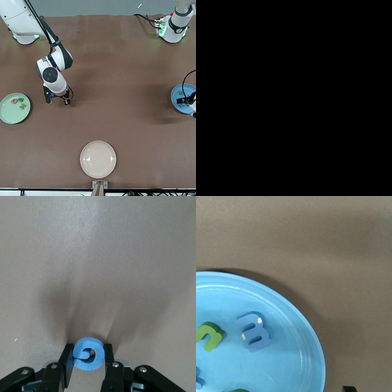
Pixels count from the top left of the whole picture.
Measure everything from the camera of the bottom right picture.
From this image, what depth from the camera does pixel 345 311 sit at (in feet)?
0.783

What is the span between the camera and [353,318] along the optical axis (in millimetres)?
241

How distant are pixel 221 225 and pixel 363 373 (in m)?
0.199

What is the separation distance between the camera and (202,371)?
0.827ft

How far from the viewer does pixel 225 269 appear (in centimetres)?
22.3

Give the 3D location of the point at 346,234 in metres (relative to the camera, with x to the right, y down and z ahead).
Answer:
(0.044, -0.050, 0.217)

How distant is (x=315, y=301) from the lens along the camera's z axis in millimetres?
235

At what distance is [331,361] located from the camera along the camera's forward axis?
25.5 centimetres

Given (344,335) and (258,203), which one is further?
(344,335)

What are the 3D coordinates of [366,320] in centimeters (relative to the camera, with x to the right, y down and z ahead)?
(6.9, 2.6, 24.2)

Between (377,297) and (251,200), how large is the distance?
0.459 ft

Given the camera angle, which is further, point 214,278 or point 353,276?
point 353,276

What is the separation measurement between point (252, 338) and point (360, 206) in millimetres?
151

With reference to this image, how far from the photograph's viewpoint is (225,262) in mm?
221

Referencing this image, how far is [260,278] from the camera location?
0.743 ft

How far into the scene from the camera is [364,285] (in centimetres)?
23.1

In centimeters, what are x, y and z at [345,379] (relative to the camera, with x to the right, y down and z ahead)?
(5.4, 8.9, 26.2)

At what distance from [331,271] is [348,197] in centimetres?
6.2

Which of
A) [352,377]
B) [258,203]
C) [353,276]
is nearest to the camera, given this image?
[258,203]

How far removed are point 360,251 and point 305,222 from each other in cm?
5.4

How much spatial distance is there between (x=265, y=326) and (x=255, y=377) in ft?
0.198

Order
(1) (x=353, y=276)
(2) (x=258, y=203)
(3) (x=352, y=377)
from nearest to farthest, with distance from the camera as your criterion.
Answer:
(2) (x=258, y=203)
(1) (x=353, y=276)
(3) (x=352, y=377)
